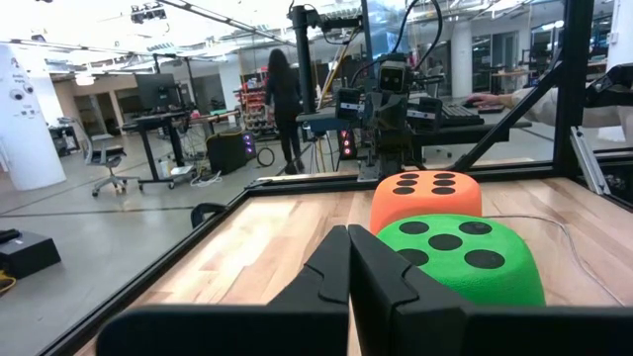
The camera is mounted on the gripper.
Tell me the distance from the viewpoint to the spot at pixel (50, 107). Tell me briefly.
About 18.5 feet from the camera.

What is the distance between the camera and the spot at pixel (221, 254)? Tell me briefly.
It's 1.8 feet away.

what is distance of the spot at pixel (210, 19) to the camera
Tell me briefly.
I'd say 17.7 feet.

